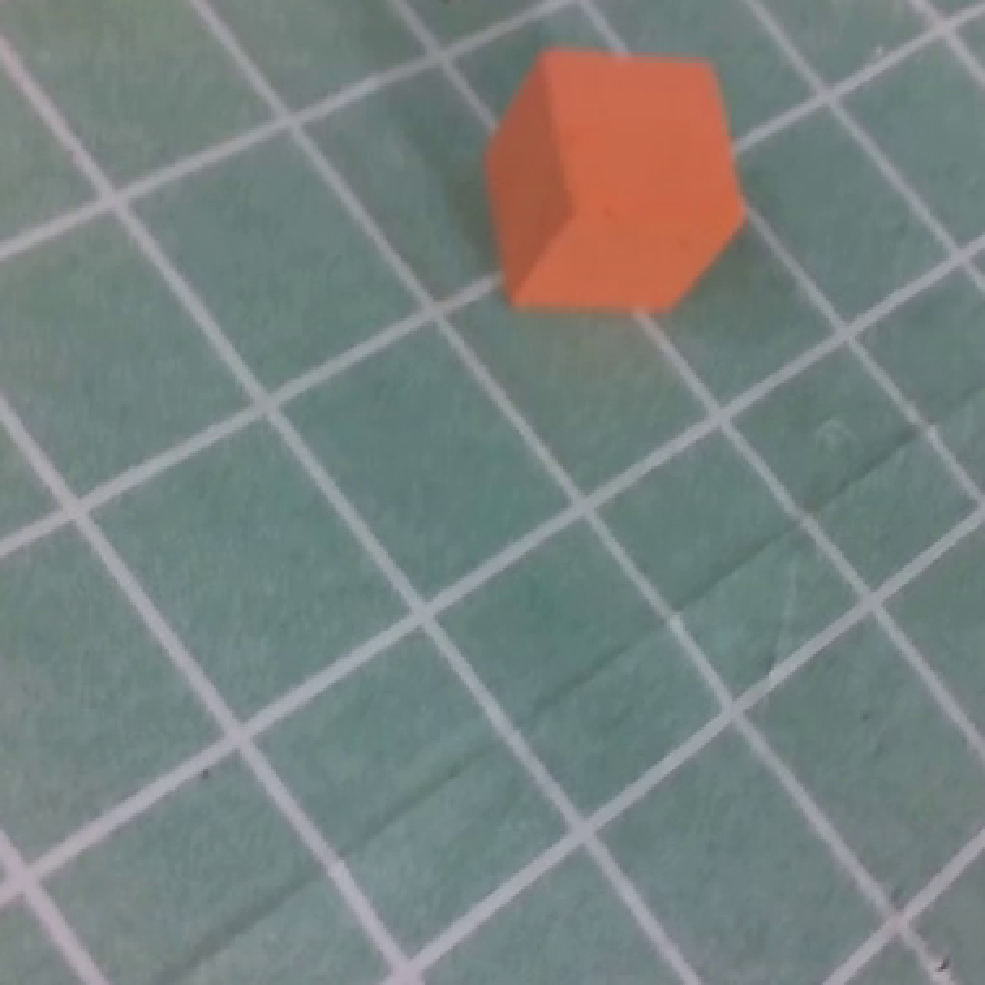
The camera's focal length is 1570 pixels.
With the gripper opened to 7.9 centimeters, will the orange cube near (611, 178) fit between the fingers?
Yes

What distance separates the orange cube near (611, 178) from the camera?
Around 29.0 centimeters

